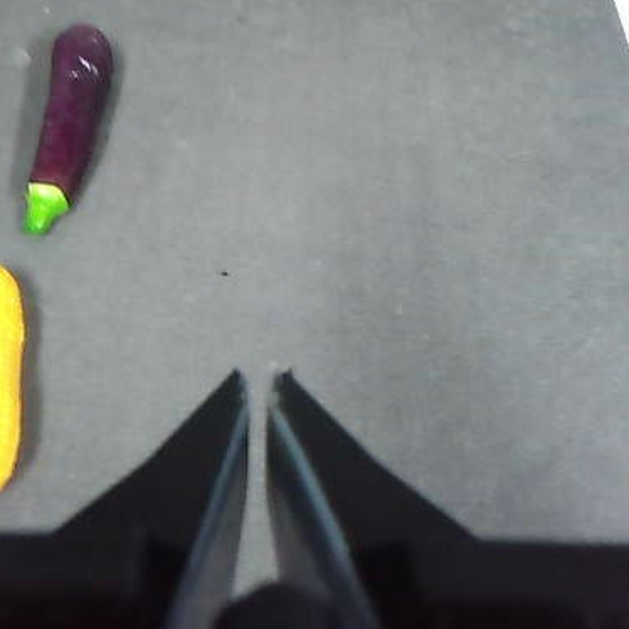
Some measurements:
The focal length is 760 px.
The width of the eggplant is 3.3 centimetres.
